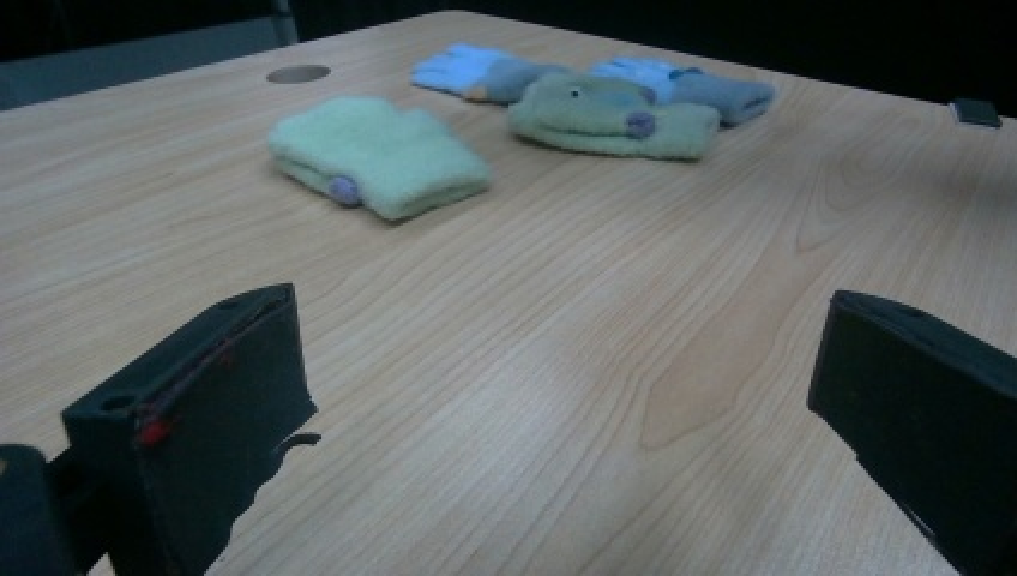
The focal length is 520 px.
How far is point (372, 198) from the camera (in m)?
0.24
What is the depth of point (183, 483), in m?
0.06
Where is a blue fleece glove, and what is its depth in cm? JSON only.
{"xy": [739, 99], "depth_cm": 31.9}
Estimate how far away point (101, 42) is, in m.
1.40
